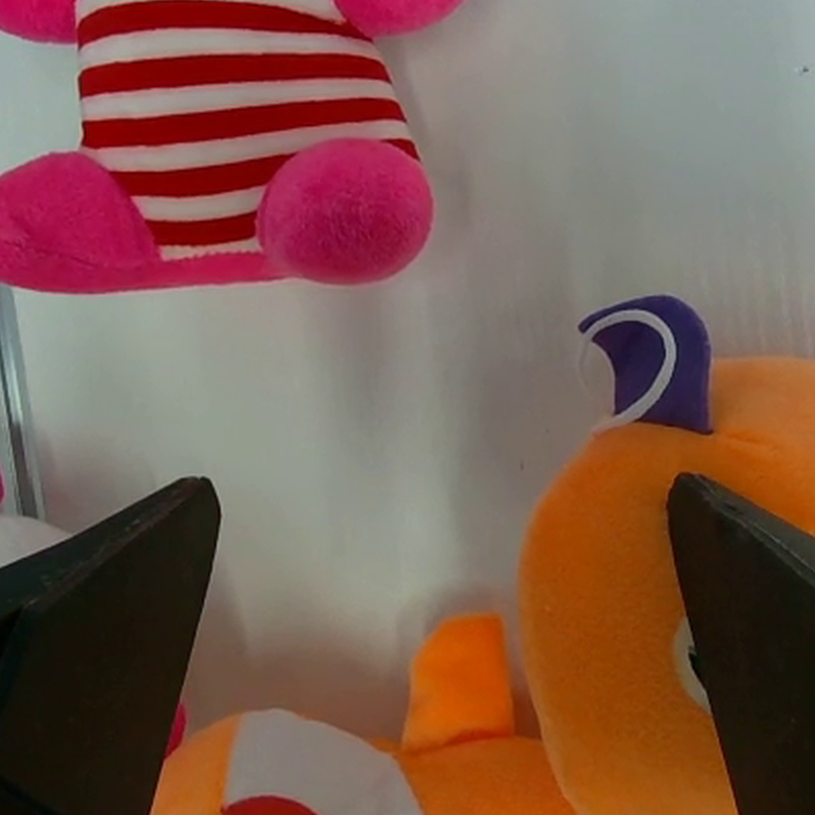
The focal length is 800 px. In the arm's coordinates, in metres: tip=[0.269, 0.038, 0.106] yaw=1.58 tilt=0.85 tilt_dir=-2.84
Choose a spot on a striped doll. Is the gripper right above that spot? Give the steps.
Striped doll: pixel (250, 154)
Spot straight below the gripper: (540, 440)
Offset right in the image ≈ -0.057 m
Offset up in the image ≈ 0.074 m
Image right, in the arm's axes = (cos(yaw), sin(yaw)) = (cos(1.58), sin(1.58)) = (-0.009, 1.000)
Image up, in the arm's axes = (-sin(yaw), cos(yaw)) = (-1.000, -0.009)
Move = offset right × image right + offset up × image up = -0.057 × (-0.009, 1.000) + 0.074 × (-1.000, -0.009) = (-0.073, -0.058) m
New position = tip + move = (0.269, 0.038) + (-0.073, -0.058) = (0.196, -0.020) m
Distance to move = √((-0.073)² + (-0.058)²) = 0.093 m
Lined up (within 0.02 m)? 0.093 ≥ 0.02, so no
